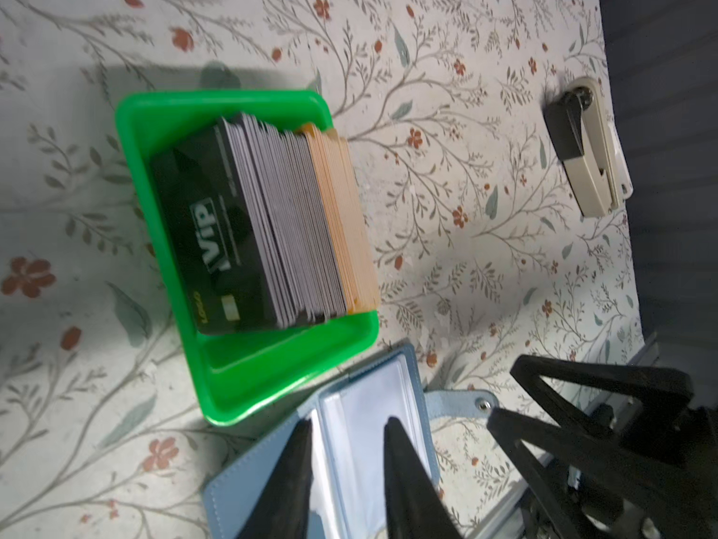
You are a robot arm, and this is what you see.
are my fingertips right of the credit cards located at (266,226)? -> yes
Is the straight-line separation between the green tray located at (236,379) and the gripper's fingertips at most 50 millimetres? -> no
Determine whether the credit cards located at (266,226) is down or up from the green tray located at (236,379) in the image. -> up
